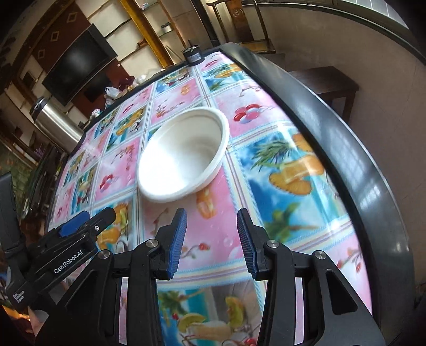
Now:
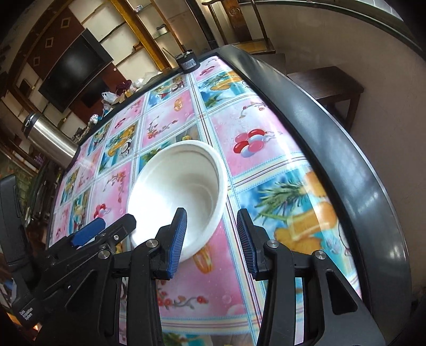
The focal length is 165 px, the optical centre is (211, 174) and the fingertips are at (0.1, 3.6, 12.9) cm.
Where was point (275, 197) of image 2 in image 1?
[268, 150]
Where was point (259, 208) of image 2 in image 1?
[256, 159]
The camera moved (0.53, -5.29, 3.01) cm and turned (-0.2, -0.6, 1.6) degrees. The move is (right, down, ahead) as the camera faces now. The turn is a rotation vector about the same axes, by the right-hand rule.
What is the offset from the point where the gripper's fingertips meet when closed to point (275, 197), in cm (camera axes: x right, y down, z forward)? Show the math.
In image 1: (268, 150)
Lens distortion: small
With the camera's turn undone = (268, 150) rotated by (0.2, 0.6, -1.6) degrees = (269, 148)
Shift in y = 148 - 197 = -49 px
Pixels from centre = 148 - 174 = -26 px
Depth = (focal length * move down - pixels from centre * move ahead) / shift = (165 * (-5.29) - (-26) * 3.01) / (-49) = (-872.85 - (-78.26)) / (-49) = -794.59 / (-49) = 16.2 cm
Right of the camera ≈ 6.7 cm
Down from the camera ≈ 2.4 cm
From the fingertips = (right, down, depth) - fingertips = (6.7, 2.4, 16.2) - (0.1, 3.6, 12.9) = (6.6, -1.2, 3.3) cm
Between the fingers? no
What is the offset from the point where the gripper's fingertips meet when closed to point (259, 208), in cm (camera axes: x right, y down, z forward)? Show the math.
In image 1: (256, 159)
Lens distortion: small
With the camera's turn undone = (256, 159) rotated by (0.2, 0.6, -1.6) degrees = (257, 157)
Shift in y = 157 - 208 = -51 px
Pixels from centre = 157 - 174 = -17 px
Depth = (focal length * move down - pixels from centre * move ahead) / shift = (165 * (-5.29) - (-17) * 3.01) / (-51) = (-872.85 - (-51.17)) / (-51) = -821.68 / (-51) = 16.1 cm
Right of the camera ≈ 5.0 cm
Down from the camera ≈ 3.5 cm
From the fingertips = (right, down, depth) - fingertips = (5.0, 3.5, 16.1) - (0.1, 3.6, 12.9) = (4.9, -0.1, 3.2) cm
Between the fingers? no
